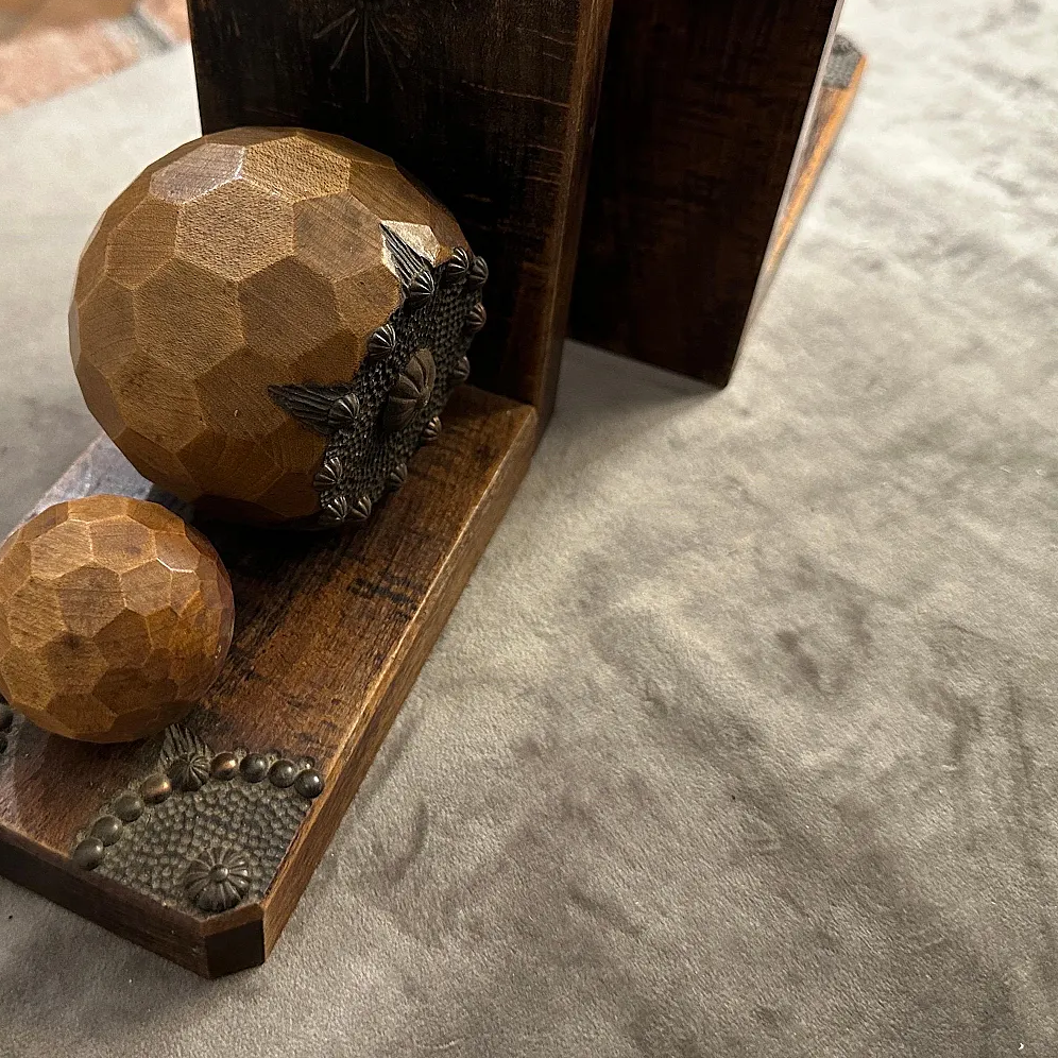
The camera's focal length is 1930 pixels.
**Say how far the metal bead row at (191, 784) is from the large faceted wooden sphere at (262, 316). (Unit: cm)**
Estimated: 9.7 cm.

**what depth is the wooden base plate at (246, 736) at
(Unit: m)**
Somewhere near 0.405 m.

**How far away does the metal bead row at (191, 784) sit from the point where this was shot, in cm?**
Roughly 39.6 cm from the viewpoint.

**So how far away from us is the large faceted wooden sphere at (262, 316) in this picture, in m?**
Somewhere near 0.391 m.

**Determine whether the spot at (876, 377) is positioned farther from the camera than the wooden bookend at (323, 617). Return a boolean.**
True

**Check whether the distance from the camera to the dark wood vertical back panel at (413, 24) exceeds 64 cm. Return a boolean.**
False

